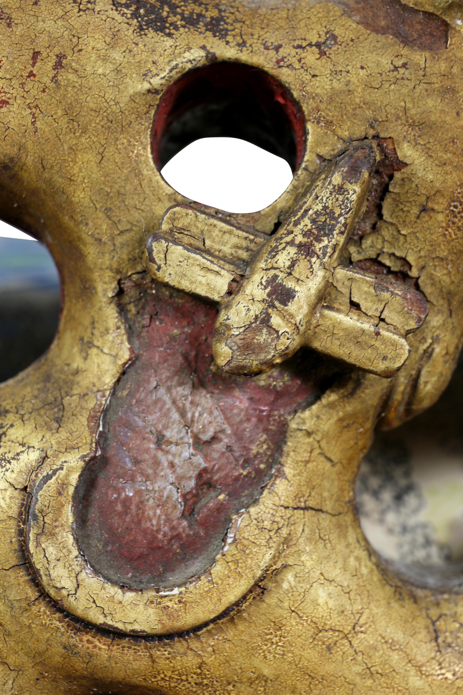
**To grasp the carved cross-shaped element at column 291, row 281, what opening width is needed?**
roughly 5.7 cm

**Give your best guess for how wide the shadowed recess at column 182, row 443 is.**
Approximately 3.7 cm.

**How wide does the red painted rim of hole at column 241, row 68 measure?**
Around 3.0 cm across.

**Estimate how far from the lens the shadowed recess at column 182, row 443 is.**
It's 20.4 cm away.

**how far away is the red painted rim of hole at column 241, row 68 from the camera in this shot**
I'd say 20.5 cm.

